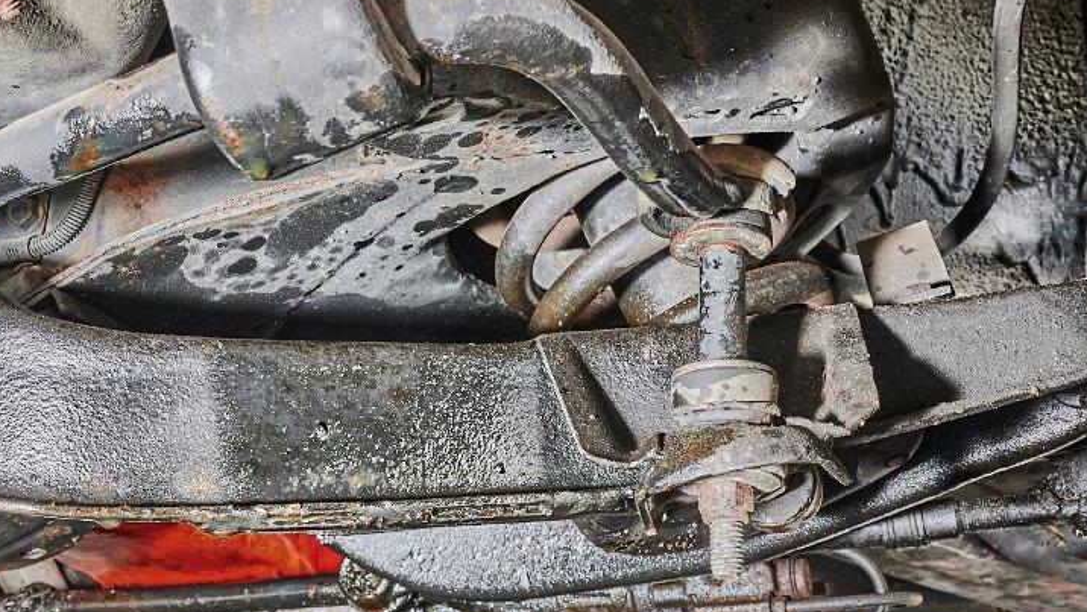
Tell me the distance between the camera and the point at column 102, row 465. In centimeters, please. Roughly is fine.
approx. 64 cm

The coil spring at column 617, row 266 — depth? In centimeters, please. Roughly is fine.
approx. 69 cm

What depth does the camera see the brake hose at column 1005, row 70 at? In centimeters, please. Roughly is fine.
approx. 70 cm

